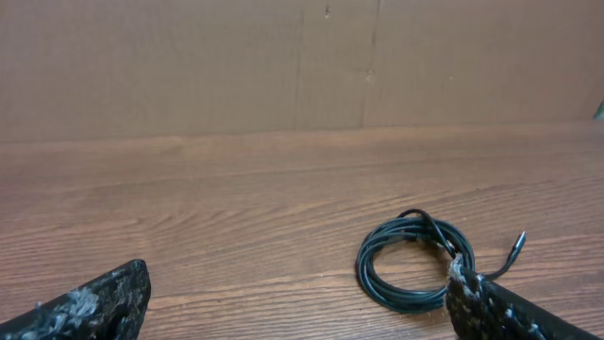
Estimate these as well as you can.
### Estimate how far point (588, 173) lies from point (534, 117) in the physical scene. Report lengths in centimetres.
28.3

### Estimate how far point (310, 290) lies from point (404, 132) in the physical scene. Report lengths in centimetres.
46.0

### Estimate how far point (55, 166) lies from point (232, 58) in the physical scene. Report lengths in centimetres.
33.2

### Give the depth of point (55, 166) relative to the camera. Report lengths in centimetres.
47.0

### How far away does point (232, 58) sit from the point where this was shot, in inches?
21.4

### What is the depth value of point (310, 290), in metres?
0.296

